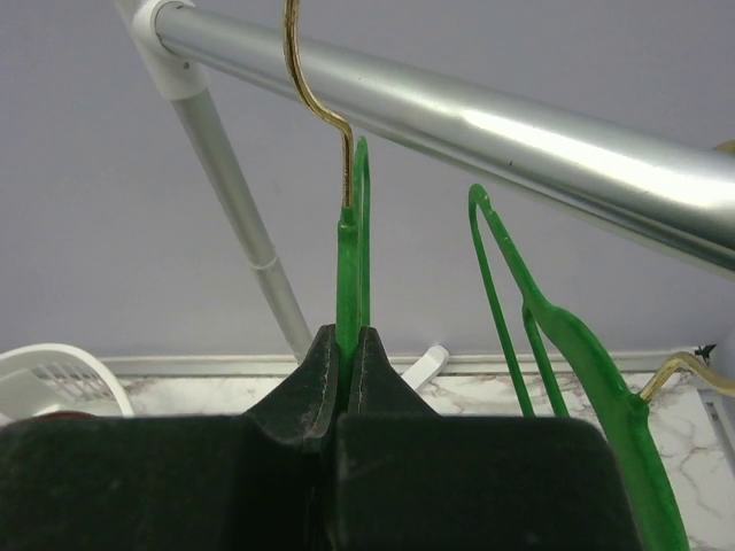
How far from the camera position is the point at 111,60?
1.198 ft

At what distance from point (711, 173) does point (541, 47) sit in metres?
0.316

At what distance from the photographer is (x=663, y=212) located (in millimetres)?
79

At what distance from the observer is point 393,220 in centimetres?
48.7

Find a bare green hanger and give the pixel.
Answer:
(350, 230)

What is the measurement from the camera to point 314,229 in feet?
1.650

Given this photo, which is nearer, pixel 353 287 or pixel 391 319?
pixel 353 287

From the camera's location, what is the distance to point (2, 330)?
0.723 m

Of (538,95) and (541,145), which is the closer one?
(541,145)

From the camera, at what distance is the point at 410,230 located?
49.6 cm

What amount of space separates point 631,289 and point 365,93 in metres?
0.548

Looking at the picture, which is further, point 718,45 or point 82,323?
point 82,323

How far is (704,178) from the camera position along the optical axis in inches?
3.01

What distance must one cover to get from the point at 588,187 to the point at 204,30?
147mm

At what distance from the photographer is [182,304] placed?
25.00 inches

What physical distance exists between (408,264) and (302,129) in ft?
0.684

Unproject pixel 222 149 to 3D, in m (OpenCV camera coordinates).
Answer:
(-0.082, -0.071, 0.249)

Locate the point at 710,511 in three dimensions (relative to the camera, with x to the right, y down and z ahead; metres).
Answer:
(0.381, 0.262, 0.500)

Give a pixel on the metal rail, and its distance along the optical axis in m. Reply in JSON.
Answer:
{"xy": [517, 126], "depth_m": 0.091}
